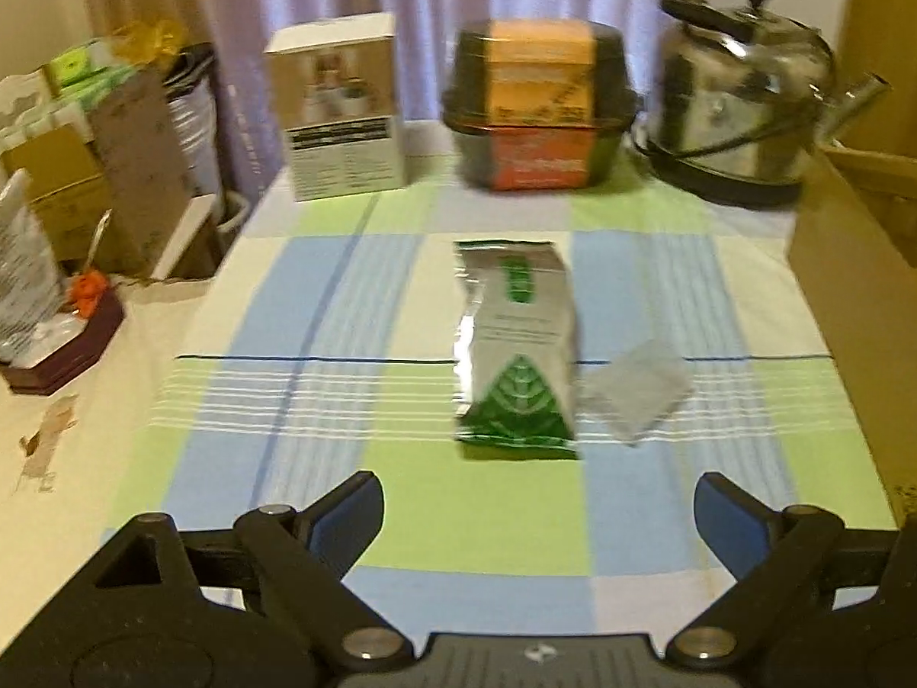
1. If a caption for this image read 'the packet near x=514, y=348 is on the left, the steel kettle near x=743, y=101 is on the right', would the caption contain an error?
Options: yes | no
no
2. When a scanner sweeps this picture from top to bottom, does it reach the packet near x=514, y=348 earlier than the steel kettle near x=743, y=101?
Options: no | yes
no
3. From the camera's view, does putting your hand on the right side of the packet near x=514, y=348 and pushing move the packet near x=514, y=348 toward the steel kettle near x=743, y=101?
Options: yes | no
no
